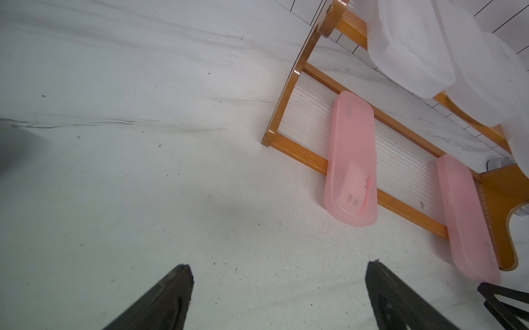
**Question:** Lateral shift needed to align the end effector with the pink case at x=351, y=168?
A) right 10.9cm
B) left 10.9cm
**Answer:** A

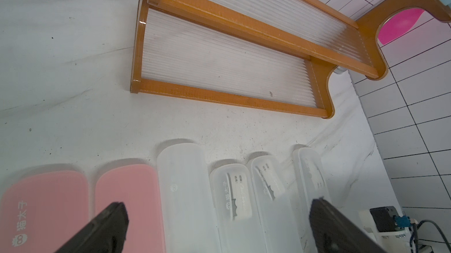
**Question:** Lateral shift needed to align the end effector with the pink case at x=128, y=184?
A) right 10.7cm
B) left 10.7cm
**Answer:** B

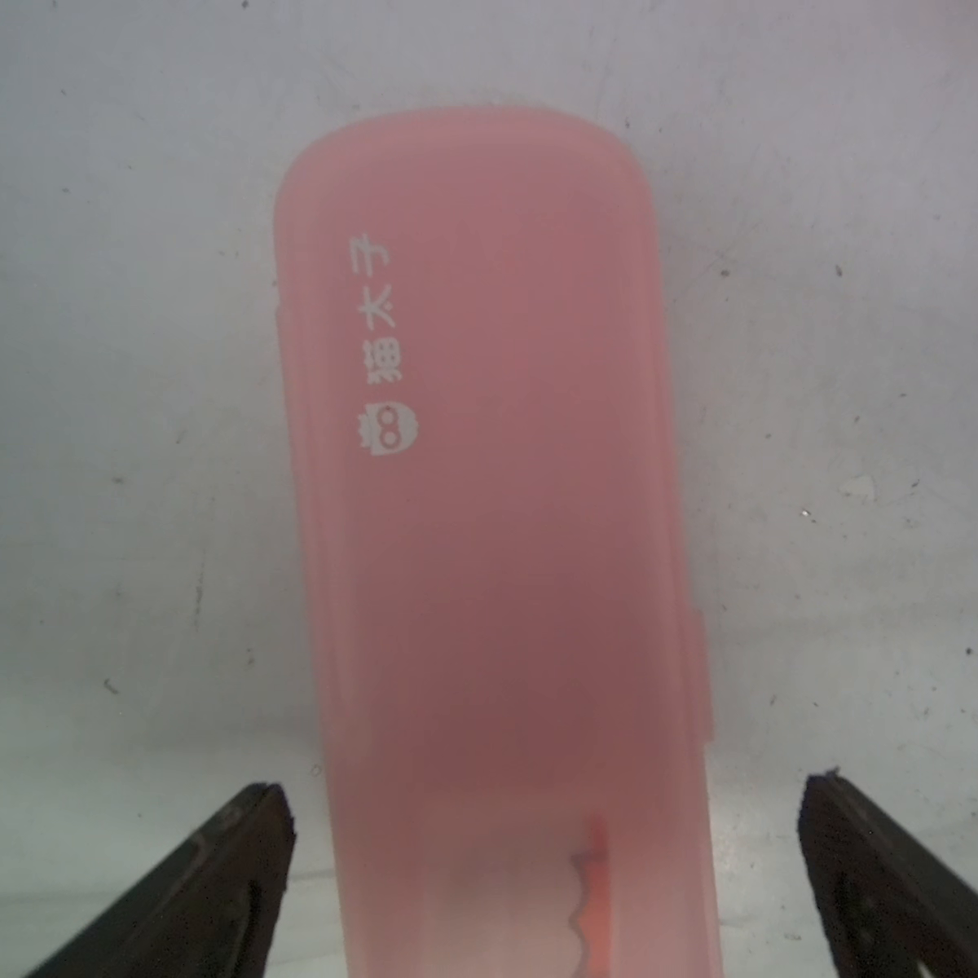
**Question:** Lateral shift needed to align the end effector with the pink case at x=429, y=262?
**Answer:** Left 2.0cm

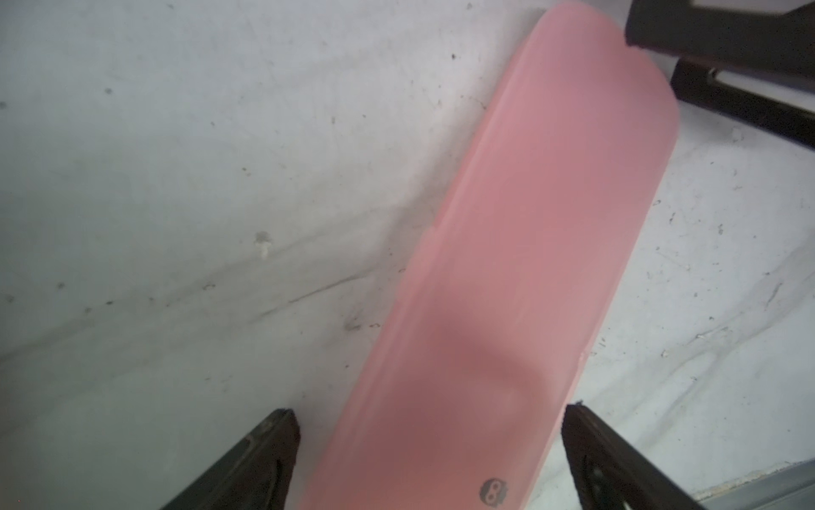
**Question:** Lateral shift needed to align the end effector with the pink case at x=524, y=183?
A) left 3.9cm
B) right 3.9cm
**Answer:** B

